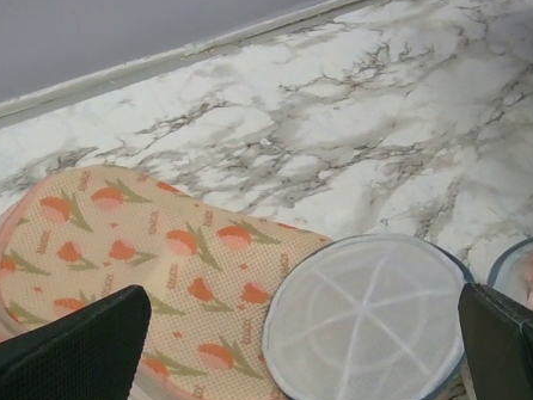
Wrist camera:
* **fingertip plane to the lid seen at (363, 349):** 8.9 cm
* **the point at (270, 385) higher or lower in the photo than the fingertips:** lower
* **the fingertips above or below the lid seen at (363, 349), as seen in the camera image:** above
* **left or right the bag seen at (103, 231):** left
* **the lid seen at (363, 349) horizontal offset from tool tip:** 3.3 cm right
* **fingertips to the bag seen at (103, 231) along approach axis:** 20.3 cm
